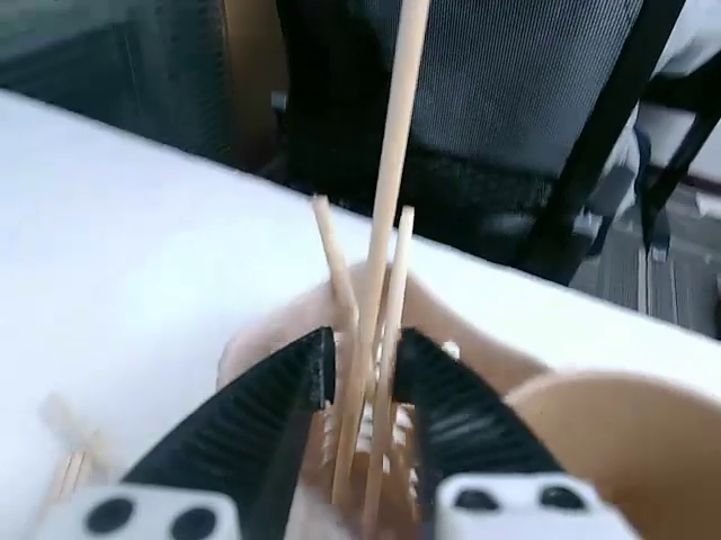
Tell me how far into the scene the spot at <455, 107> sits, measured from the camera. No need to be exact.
Looks like 61 cm.
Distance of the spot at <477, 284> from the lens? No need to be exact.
I'd estimate 39 cm.
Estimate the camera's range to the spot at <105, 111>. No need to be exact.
Roughly 84 cm.
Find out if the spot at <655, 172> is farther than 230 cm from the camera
no
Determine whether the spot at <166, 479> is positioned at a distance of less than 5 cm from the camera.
no
